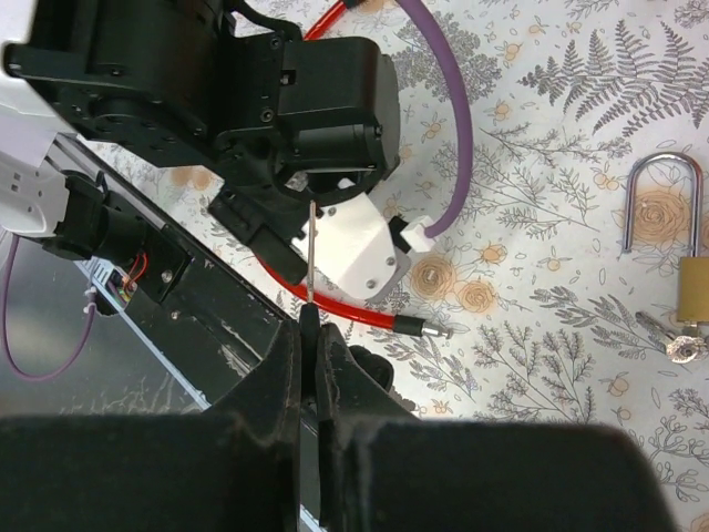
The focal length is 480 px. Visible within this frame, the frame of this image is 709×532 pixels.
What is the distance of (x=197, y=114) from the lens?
0.659 ft

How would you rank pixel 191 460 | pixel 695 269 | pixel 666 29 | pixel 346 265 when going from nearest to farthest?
1. pixel 191 460
2. pixel 346 265
3. pixel 695 269
4. pixel 666 29

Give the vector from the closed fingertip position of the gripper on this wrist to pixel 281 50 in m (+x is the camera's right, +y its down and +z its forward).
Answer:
(-0.021, -0.121, 0.075)

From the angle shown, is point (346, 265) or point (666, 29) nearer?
point (346, 265)

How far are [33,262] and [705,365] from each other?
2.654ft

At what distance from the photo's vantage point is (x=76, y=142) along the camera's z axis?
716 millimetres

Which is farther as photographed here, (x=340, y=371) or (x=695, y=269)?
(x=695, y=269)

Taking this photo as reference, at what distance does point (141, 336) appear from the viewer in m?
0.557

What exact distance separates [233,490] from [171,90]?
0.184 m

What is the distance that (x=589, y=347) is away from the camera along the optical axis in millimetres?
370

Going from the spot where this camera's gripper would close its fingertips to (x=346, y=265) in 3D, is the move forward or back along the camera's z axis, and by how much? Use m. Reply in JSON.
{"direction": "forward", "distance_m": 0.165}

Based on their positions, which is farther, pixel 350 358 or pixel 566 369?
pixel 566 369

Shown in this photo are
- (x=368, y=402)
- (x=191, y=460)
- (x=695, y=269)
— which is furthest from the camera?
(x=695, y=269)

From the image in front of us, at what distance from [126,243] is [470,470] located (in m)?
0.596

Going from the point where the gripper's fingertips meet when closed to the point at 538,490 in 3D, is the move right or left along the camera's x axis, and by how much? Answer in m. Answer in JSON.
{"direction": "right", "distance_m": 0.025}

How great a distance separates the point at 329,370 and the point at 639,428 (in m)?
0.330

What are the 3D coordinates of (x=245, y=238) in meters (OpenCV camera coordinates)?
(-0.085, -0.021, 0.367)

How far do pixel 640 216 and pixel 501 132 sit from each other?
0.433 feet

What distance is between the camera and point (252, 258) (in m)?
0.518

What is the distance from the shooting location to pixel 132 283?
58.3 cm

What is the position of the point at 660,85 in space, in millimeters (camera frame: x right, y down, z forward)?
(238, -140, 393)

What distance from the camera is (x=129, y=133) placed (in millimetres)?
203

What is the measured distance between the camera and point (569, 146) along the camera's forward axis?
1.344 feet

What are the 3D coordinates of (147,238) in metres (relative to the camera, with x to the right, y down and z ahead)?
(-0.259, -0.034, 0.580)

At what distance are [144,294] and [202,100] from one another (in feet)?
1.402

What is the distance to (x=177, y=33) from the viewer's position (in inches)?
7.36

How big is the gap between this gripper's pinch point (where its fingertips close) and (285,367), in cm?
4.8
